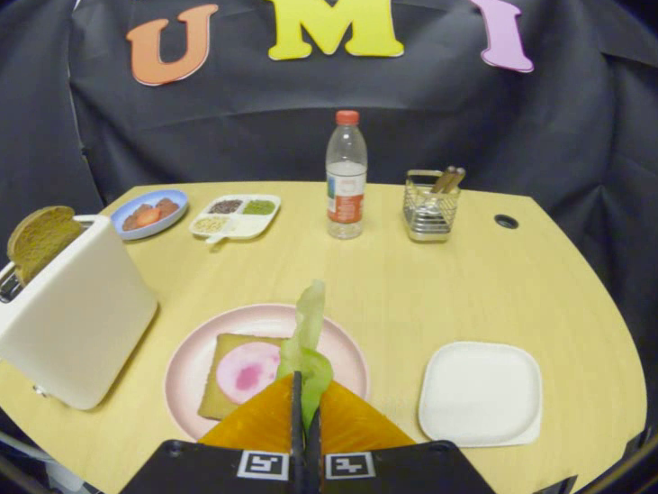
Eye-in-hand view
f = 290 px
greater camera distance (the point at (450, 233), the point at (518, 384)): the point at (450, 233)
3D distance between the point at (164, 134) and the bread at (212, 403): 34.1 inches
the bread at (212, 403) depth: 8.5 inches
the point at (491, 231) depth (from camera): 20.5 inches
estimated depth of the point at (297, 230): 21.0 inches
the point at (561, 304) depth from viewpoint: 13.1 inches
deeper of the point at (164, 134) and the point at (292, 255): the point at (164, 134)
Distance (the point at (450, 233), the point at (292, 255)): 11.6 inches
